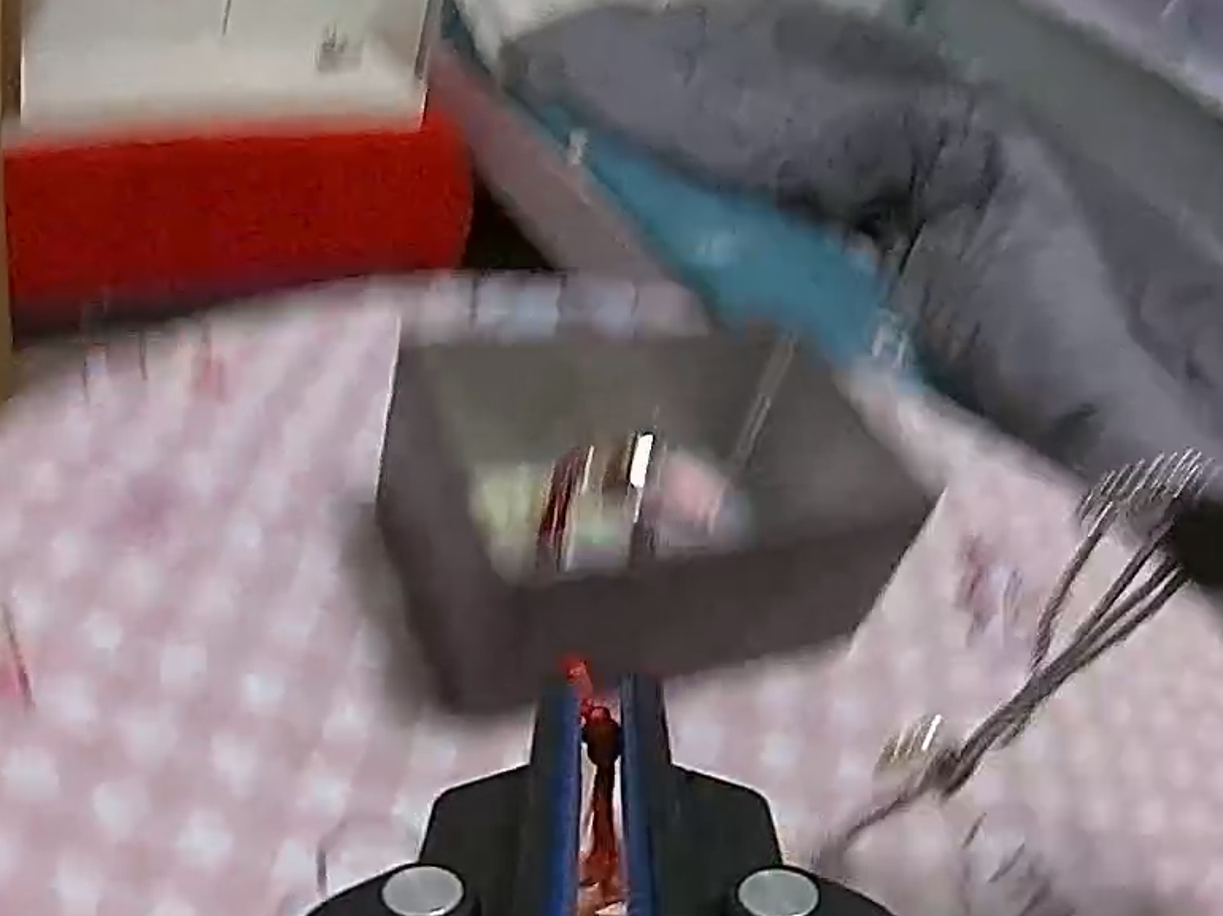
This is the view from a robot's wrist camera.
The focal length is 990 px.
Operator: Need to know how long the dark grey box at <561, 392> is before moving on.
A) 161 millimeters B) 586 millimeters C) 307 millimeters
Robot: A
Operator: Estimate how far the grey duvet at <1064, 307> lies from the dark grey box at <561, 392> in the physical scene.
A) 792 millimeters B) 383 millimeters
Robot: A
